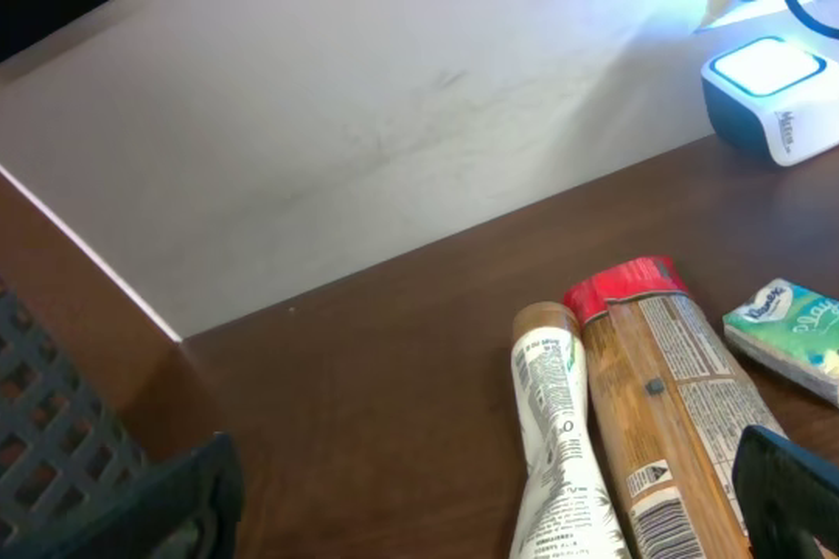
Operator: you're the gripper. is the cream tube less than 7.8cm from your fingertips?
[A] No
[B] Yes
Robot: A
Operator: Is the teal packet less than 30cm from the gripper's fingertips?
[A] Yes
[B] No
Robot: A
